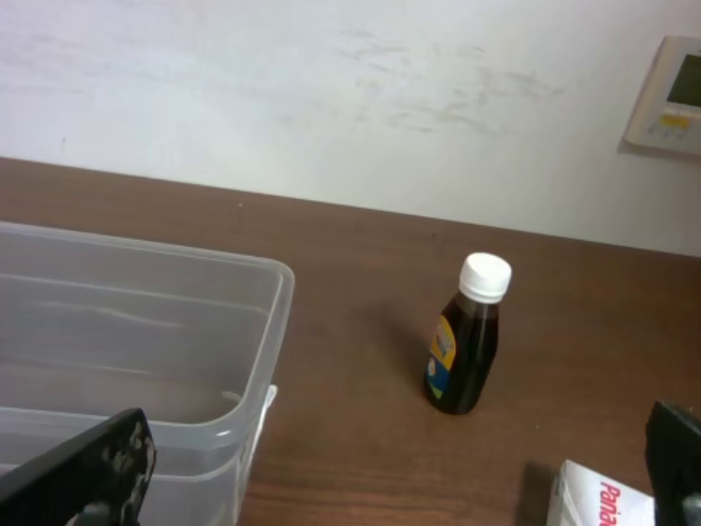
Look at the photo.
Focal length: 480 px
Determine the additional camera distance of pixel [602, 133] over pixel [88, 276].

I'd say 0.296 meters.

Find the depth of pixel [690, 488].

Approximately 0.072 meters.

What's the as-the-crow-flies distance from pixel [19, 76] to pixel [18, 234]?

My estimate is 0.407 meters.

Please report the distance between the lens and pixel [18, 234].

I'd estimate 0.278 meters.

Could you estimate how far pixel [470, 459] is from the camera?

Close to 0.301 meters.

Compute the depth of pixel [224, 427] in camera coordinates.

About 0.182 meters from the camera.

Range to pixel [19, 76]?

Roughly 0.572 meters from the viewpoint.

